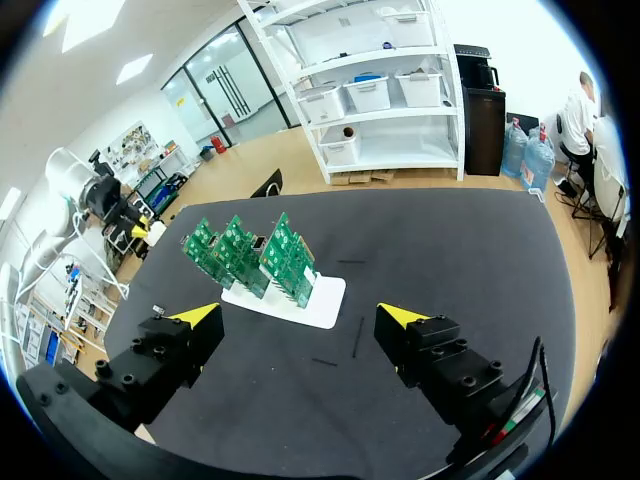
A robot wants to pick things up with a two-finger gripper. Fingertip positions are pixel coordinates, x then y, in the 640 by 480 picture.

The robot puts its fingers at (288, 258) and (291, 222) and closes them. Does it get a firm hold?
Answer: No

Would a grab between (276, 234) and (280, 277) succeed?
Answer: No

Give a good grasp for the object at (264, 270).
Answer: [[265, 282], [291, 225]]

